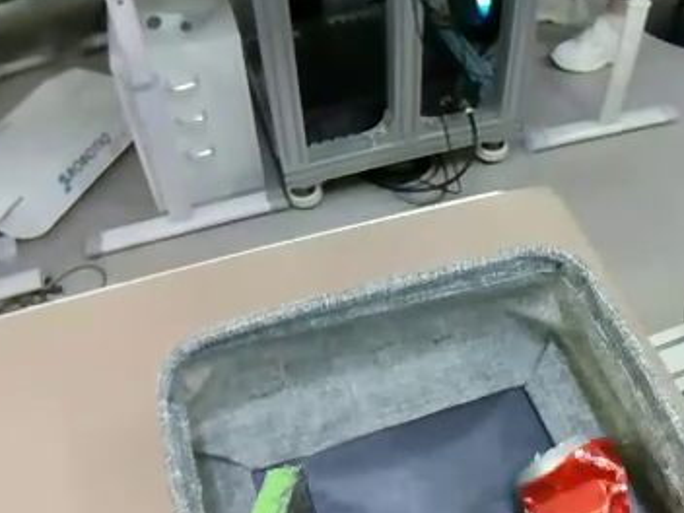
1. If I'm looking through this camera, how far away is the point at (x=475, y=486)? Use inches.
13.9 inches
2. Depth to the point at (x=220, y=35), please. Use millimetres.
1379 millimetres
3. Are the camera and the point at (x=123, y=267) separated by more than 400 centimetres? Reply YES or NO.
NO
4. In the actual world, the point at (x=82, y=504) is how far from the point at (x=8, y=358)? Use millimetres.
118 millimetres
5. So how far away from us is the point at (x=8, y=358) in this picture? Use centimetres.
41.9 centimetres
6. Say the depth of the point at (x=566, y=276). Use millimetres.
354 millimetres
